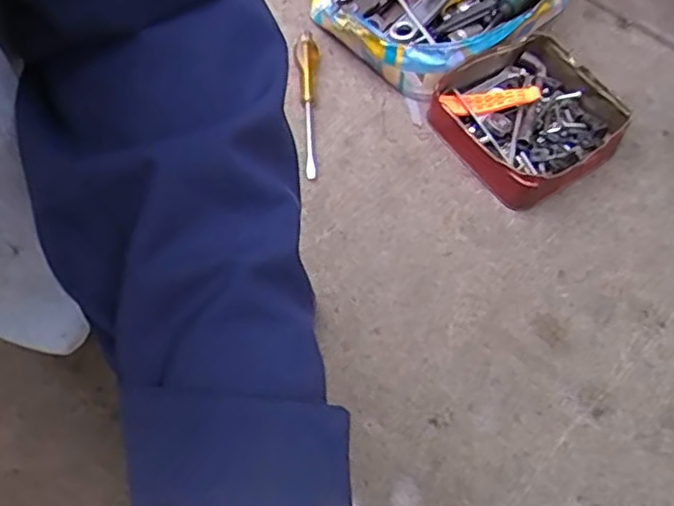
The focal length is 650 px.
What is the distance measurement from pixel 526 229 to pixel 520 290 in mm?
73

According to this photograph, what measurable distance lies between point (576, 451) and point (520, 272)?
0.165 meters

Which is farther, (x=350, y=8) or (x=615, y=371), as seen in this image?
(x=350, y=8)

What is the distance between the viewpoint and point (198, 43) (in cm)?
24.3

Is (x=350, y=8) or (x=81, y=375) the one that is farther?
(x=350, y=8)

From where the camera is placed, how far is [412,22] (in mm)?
705

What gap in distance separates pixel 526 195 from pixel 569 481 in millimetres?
261

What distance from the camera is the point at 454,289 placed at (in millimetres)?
599

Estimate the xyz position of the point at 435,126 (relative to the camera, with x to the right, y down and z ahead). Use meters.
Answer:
(0.105, -0.134, 0.686)

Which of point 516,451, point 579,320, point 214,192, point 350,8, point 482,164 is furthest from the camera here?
point 350,8

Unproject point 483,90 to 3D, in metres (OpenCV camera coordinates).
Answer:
(0.157, -0.174, 0.692)

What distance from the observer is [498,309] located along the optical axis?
586 mm

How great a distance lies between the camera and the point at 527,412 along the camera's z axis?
54.0 centimetres

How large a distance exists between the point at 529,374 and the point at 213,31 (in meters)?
0.422

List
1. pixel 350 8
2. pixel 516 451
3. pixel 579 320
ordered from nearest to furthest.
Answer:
pixel 516 451 → pixel 579 320 → pixel 350 8

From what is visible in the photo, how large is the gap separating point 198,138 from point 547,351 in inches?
16.92

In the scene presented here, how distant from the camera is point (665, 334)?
1.871 ft

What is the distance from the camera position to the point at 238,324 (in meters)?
0.221

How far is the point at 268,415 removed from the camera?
0.213m

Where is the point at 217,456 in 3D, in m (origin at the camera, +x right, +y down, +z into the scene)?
(-0.037, 0.064, 0.205)

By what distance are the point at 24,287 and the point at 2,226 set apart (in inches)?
2.85

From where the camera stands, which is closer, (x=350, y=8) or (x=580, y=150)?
(x=580, y=150)

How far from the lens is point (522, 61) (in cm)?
71.1
